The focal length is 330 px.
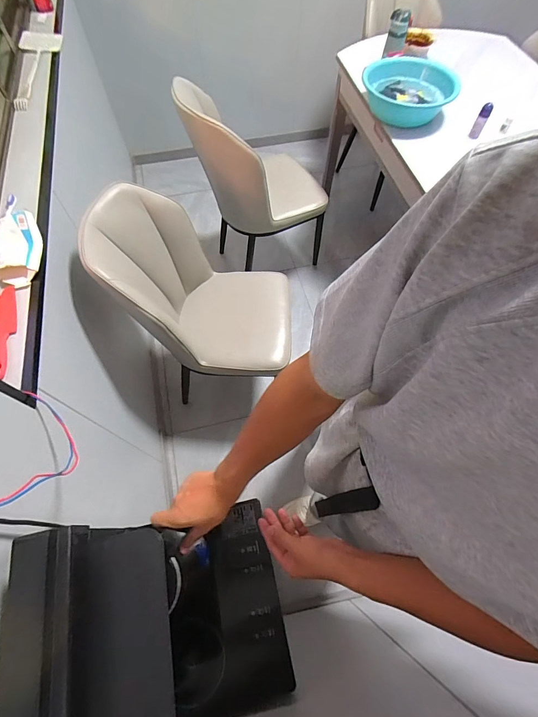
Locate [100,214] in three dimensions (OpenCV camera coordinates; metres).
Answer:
(-0.453, -0.387, 0.896)

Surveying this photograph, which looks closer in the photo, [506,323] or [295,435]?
[506,323]

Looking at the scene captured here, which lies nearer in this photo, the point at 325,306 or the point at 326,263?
the point at 325,306

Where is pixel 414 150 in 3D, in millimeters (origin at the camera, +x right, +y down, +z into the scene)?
(597, -858, 1374)

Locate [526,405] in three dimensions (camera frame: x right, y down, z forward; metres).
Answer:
(0.155, 0.029, 0.201)

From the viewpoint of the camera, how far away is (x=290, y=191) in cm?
159.7

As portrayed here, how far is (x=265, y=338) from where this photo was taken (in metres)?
1.280

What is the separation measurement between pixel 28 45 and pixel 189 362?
4.492ft

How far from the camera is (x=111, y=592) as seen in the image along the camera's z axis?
0.486 metres

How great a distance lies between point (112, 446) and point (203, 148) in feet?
3.718

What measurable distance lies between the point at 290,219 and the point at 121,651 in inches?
59.76

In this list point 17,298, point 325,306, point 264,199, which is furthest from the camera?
point 264,199

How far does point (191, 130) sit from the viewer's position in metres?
1.225

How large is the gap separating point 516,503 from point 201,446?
132.6 centimetres

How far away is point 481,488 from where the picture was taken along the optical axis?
266 mm

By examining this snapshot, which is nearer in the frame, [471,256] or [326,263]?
[471,256]

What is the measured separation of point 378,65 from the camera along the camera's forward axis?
1.351m

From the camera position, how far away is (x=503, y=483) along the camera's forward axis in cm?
24.5

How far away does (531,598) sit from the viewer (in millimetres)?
250

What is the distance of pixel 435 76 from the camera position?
132.0cm

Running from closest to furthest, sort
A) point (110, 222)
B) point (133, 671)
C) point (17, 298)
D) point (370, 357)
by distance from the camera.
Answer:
point (370, 357) < point (133, 671) < point (17, 298) < point (110, 222)

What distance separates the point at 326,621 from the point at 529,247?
1.176 metres

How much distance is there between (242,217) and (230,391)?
0.812 metres
